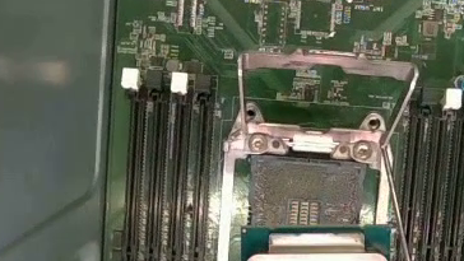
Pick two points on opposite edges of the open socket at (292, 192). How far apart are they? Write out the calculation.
Physical span ≈ 5.2 cm
Opposite edges: (249, 190), (364, 197)
Apparent span = √((364 - 249)² + (197 - 190)²) = 115 px
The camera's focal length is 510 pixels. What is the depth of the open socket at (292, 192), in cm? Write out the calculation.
Depth = focal length · physical span / apparent span = 510 · 5.2 / 115 = 23.1 cm
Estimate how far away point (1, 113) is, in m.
0.146
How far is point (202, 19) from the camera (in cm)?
22.8
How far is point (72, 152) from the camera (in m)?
0.197
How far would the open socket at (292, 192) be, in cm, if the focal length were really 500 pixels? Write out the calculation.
Depth = focal length · physical span / apparent span = 500 · 5.2 / 115 = 22.6 cm
